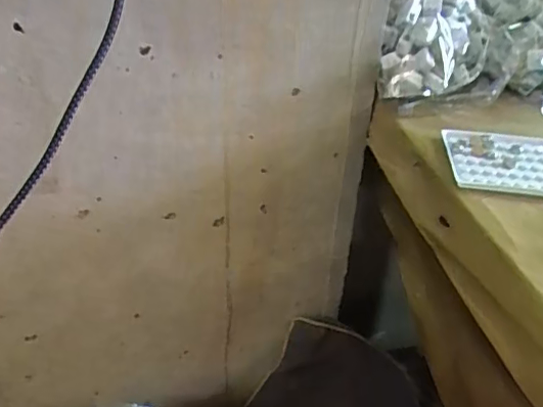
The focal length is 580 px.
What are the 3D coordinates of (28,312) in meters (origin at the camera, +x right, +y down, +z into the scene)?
(-0.271, 0.122, 0.654)

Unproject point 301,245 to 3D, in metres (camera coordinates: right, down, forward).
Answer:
(0.037, 0.053, 0.726)

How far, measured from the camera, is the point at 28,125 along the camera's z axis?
0.51 m

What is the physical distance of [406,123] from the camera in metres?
0.63

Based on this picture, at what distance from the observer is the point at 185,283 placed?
697 millimetres

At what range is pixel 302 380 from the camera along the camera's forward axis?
0.79 meters

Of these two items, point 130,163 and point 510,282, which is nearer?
point 510,282

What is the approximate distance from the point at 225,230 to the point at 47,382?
0.988 ft

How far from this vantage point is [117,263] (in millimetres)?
648

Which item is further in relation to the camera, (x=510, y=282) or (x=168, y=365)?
(x=168, y=365)

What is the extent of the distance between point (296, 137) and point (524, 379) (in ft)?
1.20

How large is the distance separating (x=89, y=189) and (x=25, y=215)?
69 mm

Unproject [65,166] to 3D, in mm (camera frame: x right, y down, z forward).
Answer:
(-190, -34, 540)

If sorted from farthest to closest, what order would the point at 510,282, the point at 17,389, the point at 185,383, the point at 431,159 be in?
the point at 185,383
the point at 17,389
the point at 431,159
the point at 510,282

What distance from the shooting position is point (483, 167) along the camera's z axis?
54.2cm

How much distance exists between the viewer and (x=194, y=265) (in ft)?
2.24

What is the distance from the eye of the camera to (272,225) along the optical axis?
691 mm

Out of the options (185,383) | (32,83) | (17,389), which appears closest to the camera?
(32,83)

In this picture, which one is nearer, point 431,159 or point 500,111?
point 431,159

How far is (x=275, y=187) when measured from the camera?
0.66m

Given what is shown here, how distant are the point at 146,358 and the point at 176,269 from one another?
0.15 meters

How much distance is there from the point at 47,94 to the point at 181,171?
15.6 centimetres

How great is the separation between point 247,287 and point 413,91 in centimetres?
31.5
